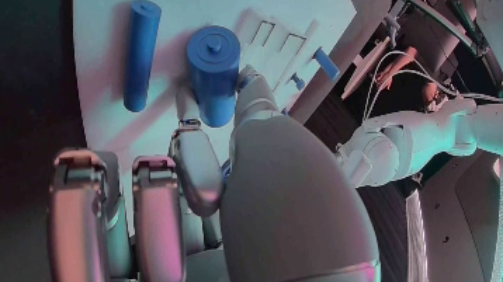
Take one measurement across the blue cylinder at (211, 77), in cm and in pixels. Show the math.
Real size ≈ 2.8 cm
Edge pixels: (190, 77), (236, 77)
Size in pixels = 236 - 190 = 46 px
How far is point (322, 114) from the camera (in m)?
1.882
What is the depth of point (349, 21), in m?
0.282
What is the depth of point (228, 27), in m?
0.123
